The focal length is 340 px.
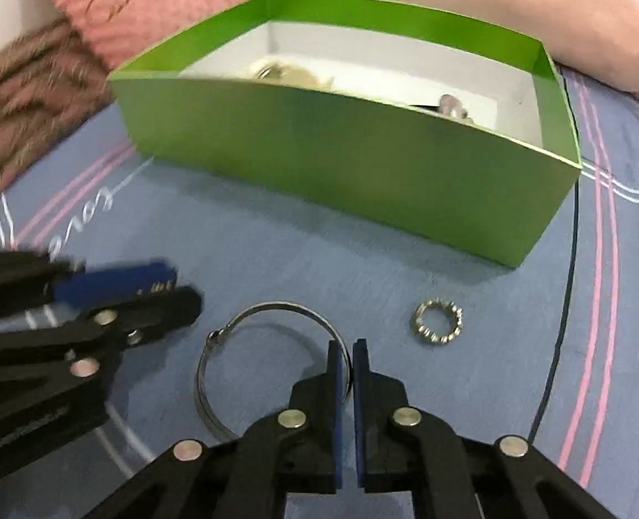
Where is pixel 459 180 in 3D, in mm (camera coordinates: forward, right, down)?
(136, 60, -34)

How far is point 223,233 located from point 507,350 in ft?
0.516

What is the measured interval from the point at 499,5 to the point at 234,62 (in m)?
0.346

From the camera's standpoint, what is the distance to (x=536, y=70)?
0.212 metres

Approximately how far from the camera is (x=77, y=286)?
4.58 inches

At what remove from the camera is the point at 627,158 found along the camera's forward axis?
0.734ft

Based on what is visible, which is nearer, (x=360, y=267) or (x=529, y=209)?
(x=529, y=209)

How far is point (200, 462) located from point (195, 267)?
0.401ft

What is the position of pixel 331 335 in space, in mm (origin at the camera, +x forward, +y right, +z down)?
(147, 5, 33)

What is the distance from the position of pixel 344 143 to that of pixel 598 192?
8.13 inches

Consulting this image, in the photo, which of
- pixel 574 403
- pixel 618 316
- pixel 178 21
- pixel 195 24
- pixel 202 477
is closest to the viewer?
pixel 202 477

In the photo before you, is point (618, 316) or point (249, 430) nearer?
point (249, 430)

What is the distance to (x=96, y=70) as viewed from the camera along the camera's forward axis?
277mm

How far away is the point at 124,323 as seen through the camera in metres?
0.106

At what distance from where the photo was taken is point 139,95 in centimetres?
17.8

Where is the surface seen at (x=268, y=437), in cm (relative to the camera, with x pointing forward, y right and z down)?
(7.1, -1.3, 4.1)

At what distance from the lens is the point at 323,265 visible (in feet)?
0.554

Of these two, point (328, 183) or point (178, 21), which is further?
point (178, 21)

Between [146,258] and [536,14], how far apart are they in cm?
50.6

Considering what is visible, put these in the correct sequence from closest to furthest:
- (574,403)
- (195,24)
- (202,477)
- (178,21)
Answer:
(202,477) < (574,403) < (195,24) < (178,21)

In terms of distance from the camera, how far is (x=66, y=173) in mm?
234

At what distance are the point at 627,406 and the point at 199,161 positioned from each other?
0.289 metres

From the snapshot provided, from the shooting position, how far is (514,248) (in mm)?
150
